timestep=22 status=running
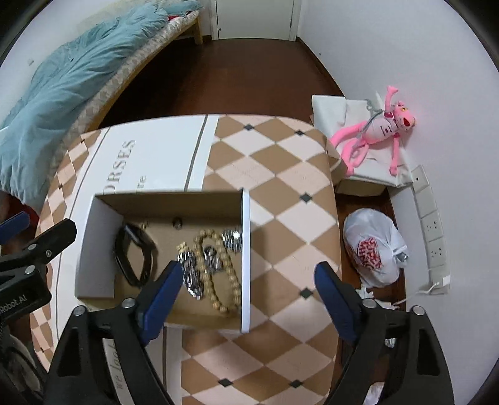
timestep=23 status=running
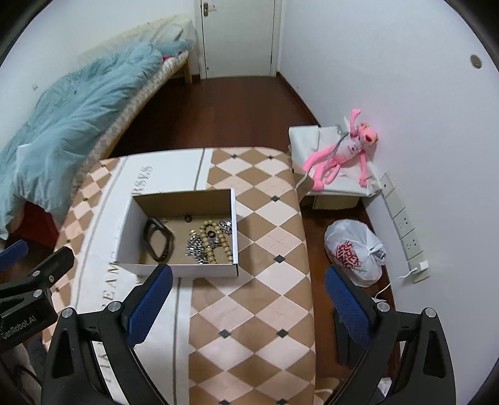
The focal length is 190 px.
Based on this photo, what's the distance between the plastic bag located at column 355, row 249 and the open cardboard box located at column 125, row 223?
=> ~65.6 cm
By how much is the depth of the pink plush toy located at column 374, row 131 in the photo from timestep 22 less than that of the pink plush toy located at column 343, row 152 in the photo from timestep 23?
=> 18.7 cm
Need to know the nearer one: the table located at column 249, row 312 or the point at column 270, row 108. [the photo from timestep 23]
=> the table located at column 249, row 312
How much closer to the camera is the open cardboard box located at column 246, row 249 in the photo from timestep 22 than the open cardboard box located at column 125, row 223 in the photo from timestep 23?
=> 10.9 cm
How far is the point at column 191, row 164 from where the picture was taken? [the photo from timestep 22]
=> ~26.6 cm
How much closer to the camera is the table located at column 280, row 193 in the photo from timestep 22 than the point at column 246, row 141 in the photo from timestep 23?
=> 94.9 cm
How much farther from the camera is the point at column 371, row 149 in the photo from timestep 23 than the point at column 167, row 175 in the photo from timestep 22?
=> 43.0 cm
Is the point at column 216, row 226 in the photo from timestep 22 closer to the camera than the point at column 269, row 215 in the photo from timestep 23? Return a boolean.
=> true
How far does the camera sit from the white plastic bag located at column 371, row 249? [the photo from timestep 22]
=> ~48.6 cm
